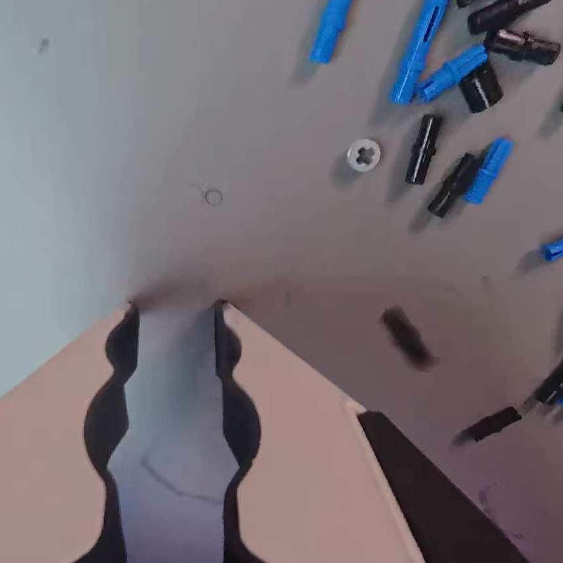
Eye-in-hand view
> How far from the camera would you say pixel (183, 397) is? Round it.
About 16cm
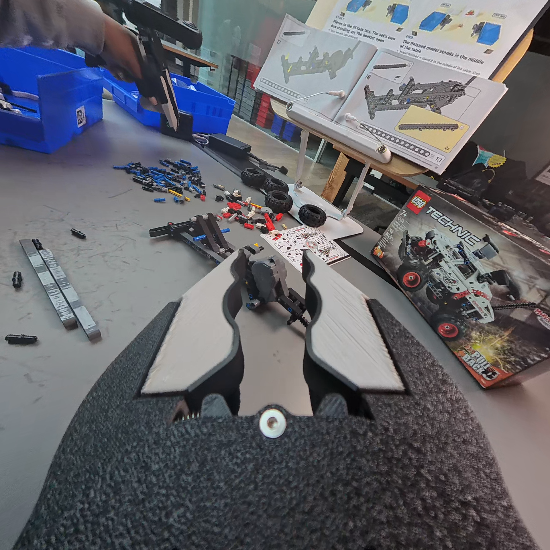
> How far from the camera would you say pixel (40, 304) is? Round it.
About 19cm
